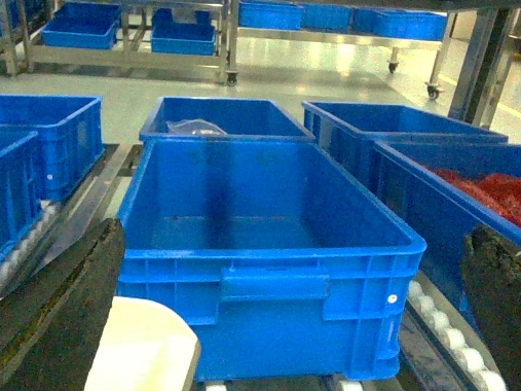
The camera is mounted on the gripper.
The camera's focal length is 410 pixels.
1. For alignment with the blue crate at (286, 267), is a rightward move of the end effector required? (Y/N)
Y
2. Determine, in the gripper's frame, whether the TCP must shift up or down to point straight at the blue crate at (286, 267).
It's down in the gripper's frame.
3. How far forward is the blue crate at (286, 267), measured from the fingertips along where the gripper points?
About 21 cm along the axis.
